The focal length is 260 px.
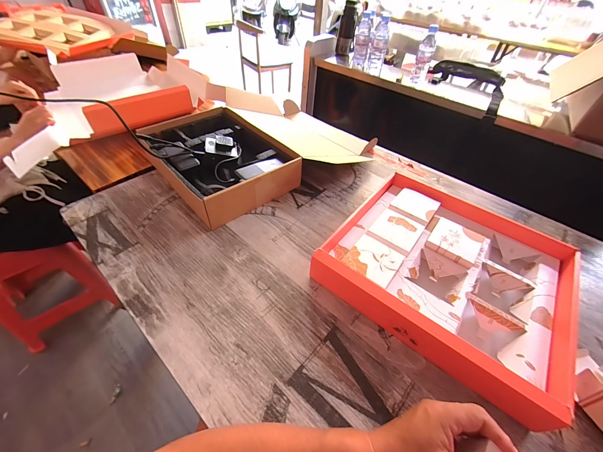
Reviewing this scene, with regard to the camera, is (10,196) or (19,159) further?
(10,196)

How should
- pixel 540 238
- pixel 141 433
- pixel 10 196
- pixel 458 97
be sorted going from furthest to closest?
pixel 458 97 > pixel 141 433 > pixel 10 196 > pixel 540 238

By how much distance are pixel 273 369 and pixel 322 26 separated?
2651 mm

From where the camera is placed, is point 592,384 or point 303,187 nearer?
point 592,384

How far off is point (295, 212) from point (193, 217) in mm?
229

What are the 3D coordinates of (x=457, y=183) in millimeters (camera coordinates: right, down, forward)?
(430, -117, 725)

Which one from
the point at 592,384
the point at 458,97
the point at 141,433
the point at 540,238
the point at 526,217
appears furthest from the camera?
the point at 458,97

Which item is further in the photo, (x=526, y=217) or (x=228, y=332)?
(x=526, y=217)

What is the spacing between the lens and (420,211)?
1.817ft

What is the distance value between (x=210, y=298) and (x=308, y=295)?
17.1cm

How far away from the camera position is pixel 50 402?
939 mm

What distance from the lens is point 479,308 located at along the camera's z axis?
0.431 meters

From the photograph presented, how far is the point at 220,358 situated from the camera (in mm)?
390

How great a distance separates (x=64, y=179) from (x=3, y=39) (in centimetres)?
66.2

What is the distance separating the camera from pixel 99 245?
52.4cm

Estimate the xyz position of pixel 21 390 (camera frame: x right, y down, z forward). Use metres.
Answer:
(-1.030, 0.605, 0.967)

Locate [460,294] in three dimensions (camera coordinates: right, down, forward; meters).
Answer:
(0.267, 0.116, 0.443)

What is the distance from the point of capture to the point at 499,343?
1.353ft

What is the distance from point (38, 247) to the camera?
870 mm

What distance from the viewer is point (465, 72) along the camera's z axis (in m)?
1.074

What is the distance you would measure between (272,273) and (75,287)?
133.9cm

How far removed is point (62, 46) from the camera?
1145mm

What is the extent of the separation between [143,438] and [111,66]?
1.408m
